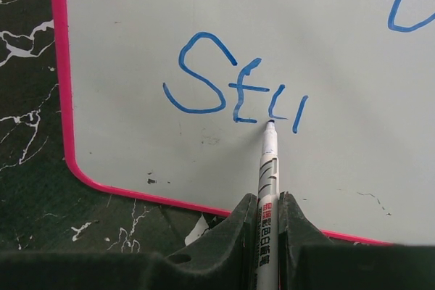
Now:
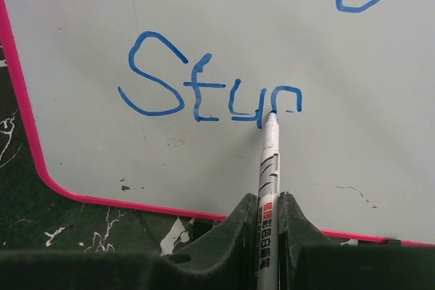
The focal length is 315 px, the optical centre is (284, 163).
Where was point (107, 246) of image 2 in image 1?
[133, 242]
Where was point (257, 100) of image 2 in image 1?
[296, 106]
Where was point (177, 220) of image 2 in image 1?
[201, 216]
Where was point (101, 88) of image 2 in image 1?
[147, 87]
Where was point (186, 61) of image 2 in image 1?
[235, 64]
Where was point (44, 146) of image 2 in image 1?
[81, 141]
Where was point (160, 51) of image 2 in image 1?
[212, 51]
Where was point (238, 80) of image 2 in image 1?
[283, 85]
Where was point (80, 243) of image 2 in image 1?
[107, 239]
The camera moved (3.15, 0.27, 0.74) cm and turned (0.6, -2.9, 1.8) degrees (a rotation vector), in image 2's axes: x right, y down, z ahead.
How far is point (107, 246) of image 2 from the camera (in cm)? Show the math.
In image 1: (133, 242)
Lens distortion: small
Without the rotation = (133, 242) rotated by (-0.6, 2.9, -1.8) degrees = (154, 248)
Disparity in x = 154 − 107 = 47 px
Pixels from centre = 154 − 284 = -130 px
Depth = (focal length × move right − pixels from centre × move ahead) ÷ disparity = (315 × 3.15 − (-130) × 0.74) ÷ 47 = (992.25 − (-96.2)) ÷ 47 = 1088.45 ÷ 47 = 23.2 cm
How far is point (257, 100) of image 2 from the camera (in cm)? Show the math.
In image 1: (296, 106)
Lens distortion: small
Without the rotation = (296, 106) rotated by (-0.6, 2.9, -1.8) degrees = (310, 109)
Disparity in x = 310 − 257 = 53 px
Pixels from centre = 310 − 284 = 26 px
Depth = (focal length × move right − pixels from centre × move ahead) ÷ disparity = (315 × 3.15 − 26 × 0.74) ÷ 53 = (992.25 − 19.24) ÷ 53 = 973.01 ÷ 53 = 18.4 cm
